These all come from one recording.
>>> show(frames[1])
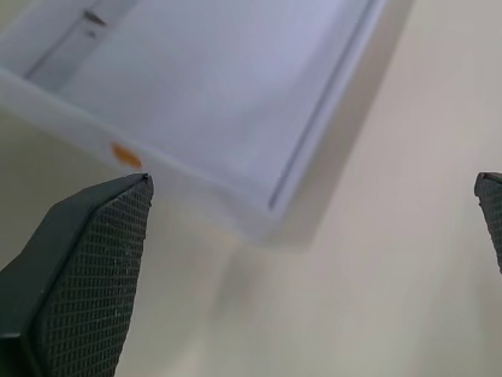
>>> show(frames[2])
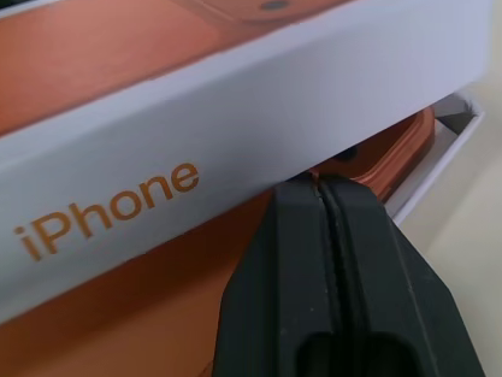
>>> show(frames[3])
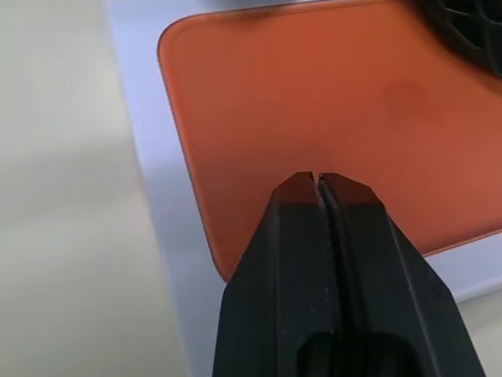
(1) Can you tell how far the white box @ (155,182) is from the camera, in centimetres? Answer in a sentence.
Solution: From the viewpoint of this photo, the white box @ (155,182) is 10.8 centimeters away.
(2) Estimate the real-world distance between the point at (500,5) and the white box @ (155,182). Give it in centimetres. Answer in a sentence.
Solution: Measured point to point, the point at (500,5) and the white box @ (155,182) are 9.5 centimeters apart.
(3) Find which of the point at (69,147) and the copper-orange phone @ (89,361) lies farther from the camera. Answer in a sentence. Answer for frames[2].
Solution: Of the point at (69,147) and the copper-orange phone @ (89,361), the camera is farther from the copper-orange phone @ (89,361).
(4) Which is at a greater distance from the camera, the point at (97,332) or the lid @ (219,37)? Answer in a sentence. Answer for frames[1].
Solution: Ranking the point at (97,332) and the lid @ (219,37) by depth, the farther comes out as the lid @ (219,37).
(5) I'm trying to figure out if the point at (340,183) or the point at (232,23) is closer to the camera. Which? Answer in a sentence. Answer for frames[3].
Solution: Between the point at (340,183) and the point at (232,23), the one closer to the camera is the point at (340,183).
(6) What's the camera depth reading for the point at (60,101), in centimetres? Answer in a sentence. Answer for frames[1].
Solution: Looking through the camera, the point at (60,101) is about 14.6 centimeters away.
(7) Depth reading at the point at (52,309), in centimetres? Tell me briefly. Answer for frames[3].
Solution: The depth of the point at (52,309) is 10.6 centimeters.
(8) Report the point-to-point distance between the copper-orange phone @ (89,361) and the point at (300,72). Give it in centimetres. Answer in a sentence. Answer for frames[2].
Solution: From the copper-orange phone @ (89,361) to the point at (300,72) it is 6.7 centimeters.
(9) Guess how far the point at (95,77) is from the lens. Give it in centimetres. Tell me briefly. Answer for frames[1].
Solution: The point at (95,77) is at a depth of 16.6 centimeters.
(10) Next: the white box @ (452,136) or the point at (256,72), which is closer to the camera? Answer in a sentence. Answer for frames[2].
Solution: Checking the white box @ (452,136) against the point at (256,72), the one with less depth is the point at (256,72).
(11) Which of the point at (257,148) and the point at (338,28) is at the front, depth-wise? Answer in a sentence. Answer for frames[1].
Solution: Of the point at (257,148) and the point at (338,28), nearest the camera position is the point at (257,148).
